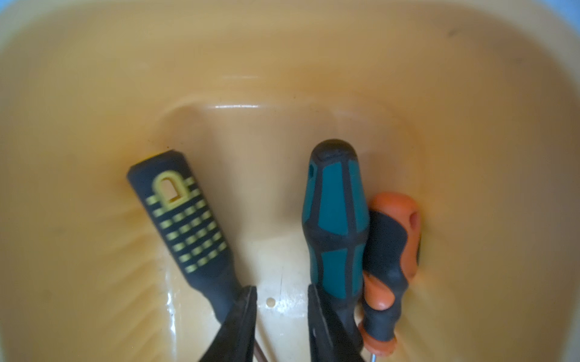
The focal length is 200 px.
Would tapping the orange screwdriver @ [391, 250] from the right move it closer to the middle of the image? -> yes
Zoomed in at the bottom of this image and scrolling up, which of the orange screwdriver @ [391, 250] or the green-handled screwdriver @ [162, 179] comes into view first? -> the orange screwdriver
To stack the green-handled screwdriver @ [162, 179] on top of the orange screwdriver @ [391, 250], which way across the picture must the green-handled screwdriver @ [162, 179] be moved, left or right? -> right
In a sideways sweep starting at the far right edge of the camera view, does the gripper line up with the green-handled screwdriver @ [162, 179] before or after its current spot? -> after
